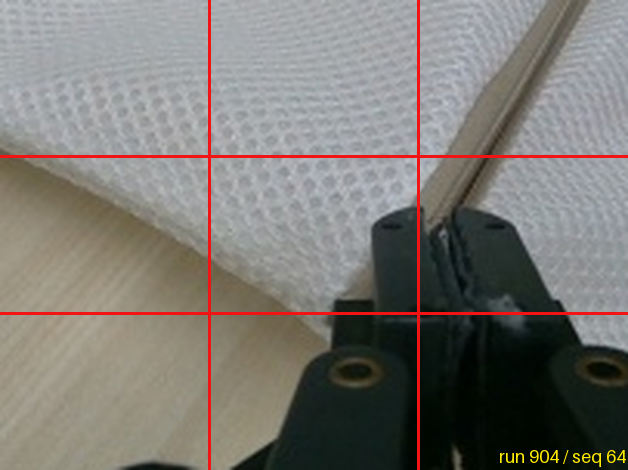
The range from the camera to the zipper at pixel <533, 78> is 21.7 cm.
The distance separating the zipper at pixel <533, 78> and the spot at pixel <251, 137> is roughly 10.5 cm.
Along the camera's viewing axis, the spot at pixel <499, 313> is 8.0 cm out.
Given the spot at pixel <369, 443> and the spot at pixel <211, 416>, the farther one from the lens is the spot at pixel <211, 416>.
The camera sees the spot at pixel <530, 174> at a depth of 19.1 cm.
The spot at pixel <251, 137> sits 16.9 cm from the camera.
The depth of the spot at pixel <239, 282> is 17.6 cm.
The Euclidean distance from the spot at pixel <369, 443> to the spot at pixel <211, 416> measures 10.5 cm.
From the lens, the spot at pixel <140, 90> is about 17.5 cm away.
